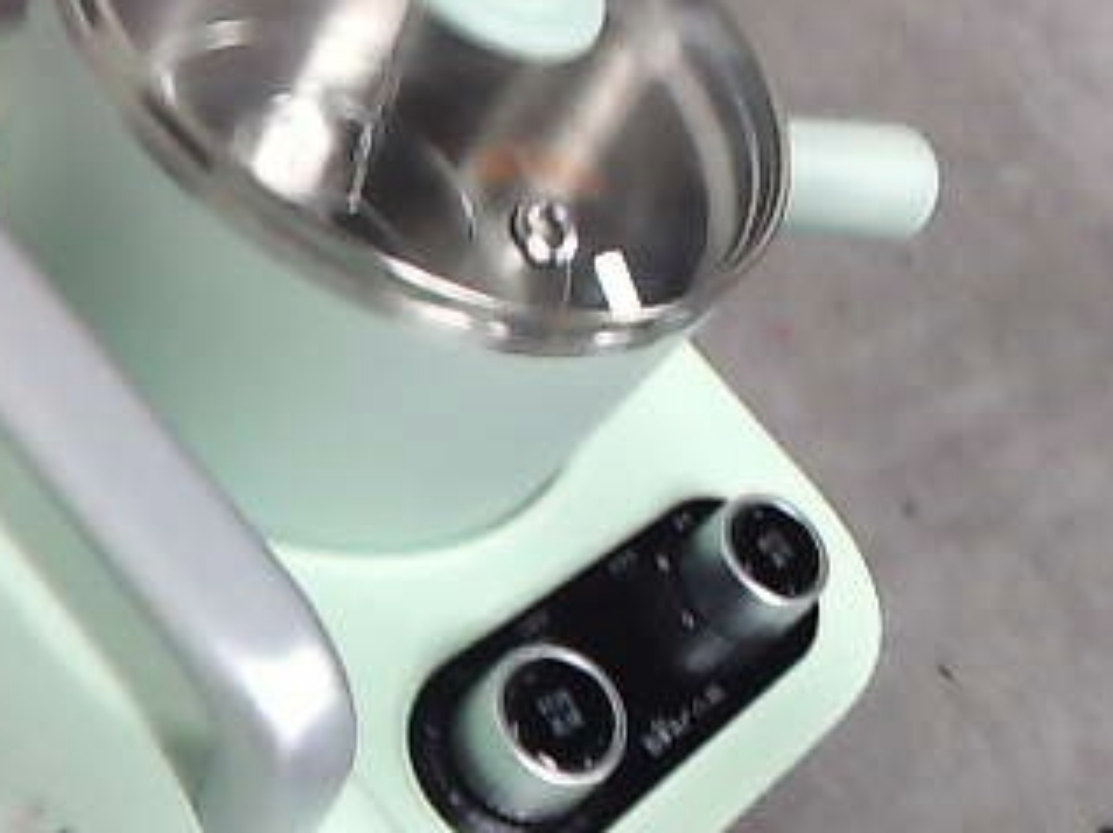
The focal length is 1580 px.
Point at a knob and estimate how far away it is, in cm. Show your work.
Position in the image: (544, 715)
Opposite edges: (478, 792), (599, 670)
Span in the image = sqrt((599 - 478)^2 + (792 - 670)^2) = 172 px
Real span: about 3.6 cm
Distance from the camera = focal length * real span / span in the image = 1580 * 3.6 / 172 = 33.1 cm
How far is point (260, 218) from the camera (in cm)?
27.5
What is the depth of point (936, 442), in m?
0.57
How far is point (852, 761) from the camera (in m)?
0.47
